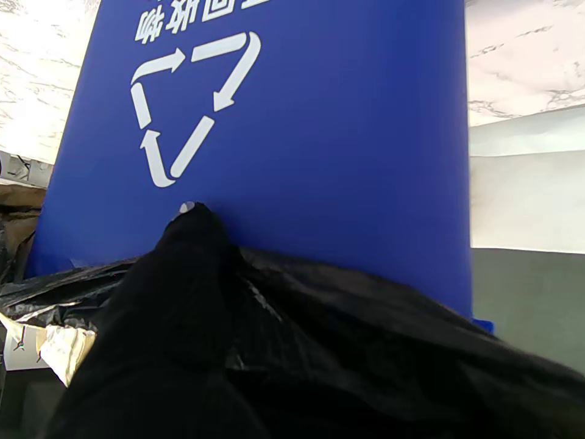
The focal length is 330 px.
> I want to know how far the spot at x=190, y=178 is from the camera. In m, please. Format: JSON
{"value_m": 0.162}
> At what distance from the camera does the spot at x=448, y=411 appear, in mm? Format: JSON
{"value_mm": 83}
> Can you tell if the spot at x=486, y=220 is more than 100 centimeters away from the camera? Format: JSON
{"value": false}
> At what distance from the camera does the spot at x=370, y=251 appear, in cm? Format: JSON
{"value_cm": 12.0}
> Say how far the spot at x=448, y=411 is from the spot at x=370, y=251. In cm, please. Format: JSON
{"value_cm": 5.2}
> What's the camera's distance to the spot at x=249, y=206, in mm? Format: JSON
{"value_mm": 142}
